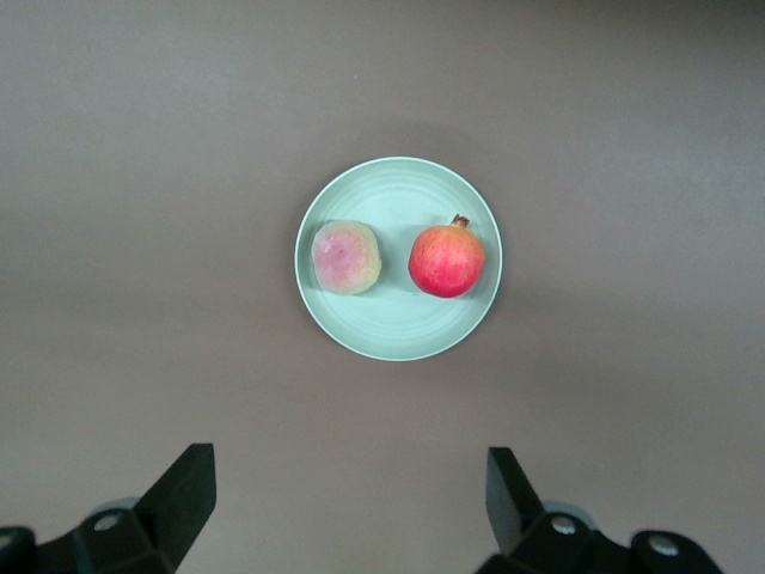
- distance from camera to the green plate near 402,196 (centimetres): 50.9
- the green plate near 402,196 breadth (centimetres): 22.5
